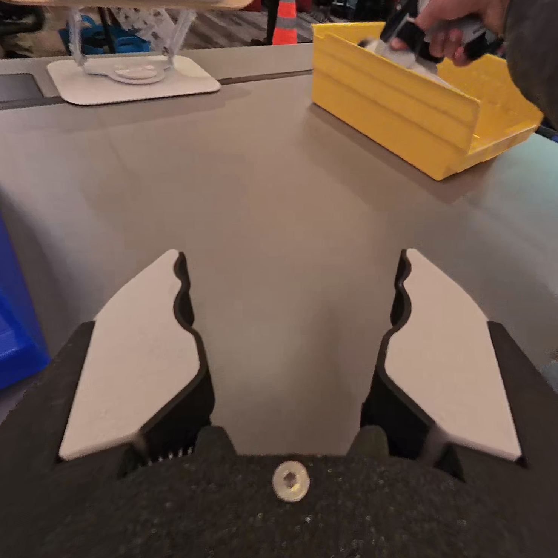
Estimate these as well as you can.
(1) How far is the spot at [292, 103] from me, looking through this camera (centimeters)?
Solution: Approximately 49.4 centimeters.
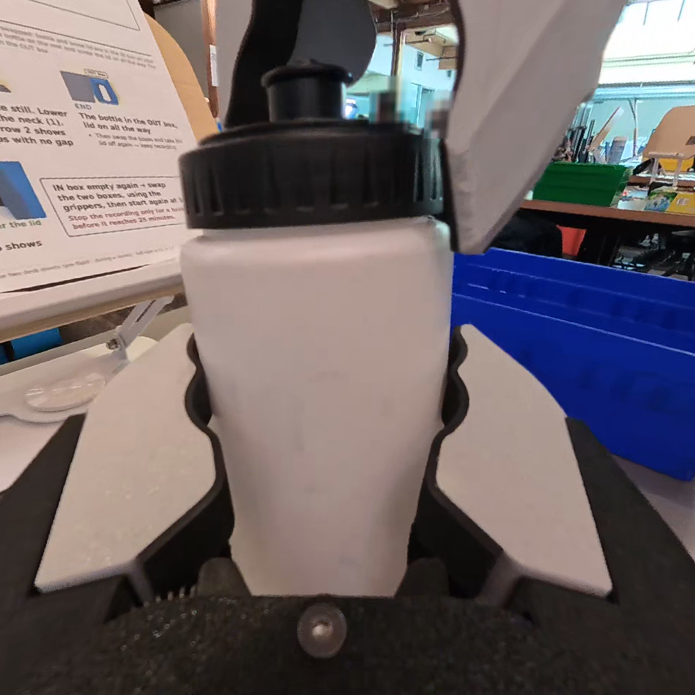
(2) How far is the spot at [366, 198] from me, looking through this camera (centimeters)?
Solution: Approximately 7.4 centimeters.
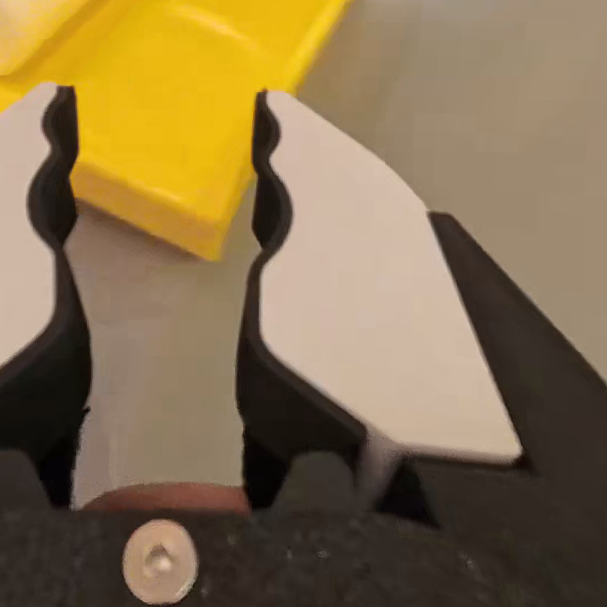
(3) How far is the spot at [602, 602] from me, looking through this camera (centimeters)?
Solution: Approximately 6.6 centimeters.
